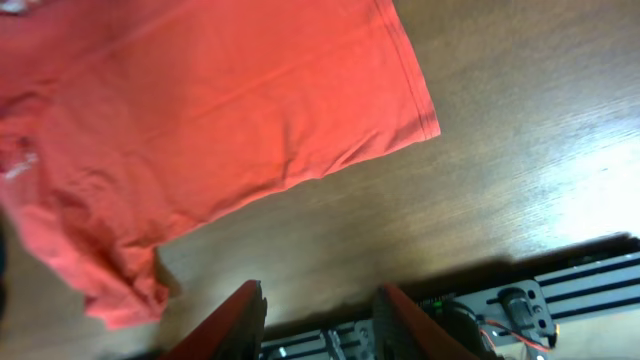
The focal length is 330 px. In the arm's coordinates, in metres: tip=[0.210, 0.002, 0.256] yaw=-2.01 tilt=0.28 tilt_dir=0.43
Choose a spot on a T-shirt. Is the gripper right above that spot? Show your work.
T-shirt: pixel (185, 104)
Spot straight below the gripper: (372, 152)
Offset right in the image ≈ -0.223 m
Offset up in the image ≈ 0.049 m
Image right, in the arm's axes = (cos(yaw), sin(yaw)) = (cos(-2.01), sin(-2.01)) = (-0.425, -0.905)
Image up, in the arm's axes = (-sin(yaw), cos(yaw)) = (0.905, -0.425)
Move = offset right × image right + offset up × image up = -0.223 × (-0.425, -0.905) + 0.049 × (0.905, -0.425) = (0.139, 0.181) m
New position = tip + move = (0.210, 0.002) + (0.139, 0.181) = (0.349, 0.183) m
Distance to move = √(0.139² + 0.181²) = 0.228 m
Lined up (within 0.02 m)? 0.228 ≥ 0.02, so no
